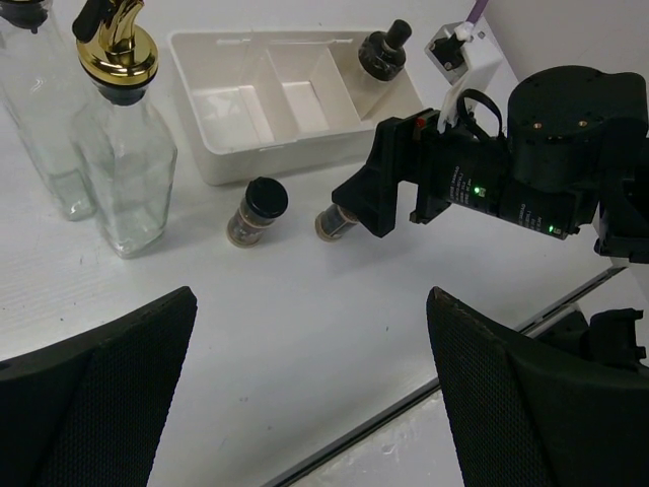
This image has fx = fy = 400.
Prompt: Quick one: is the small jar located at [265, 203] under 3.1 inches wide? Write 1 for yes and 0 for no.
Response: 1

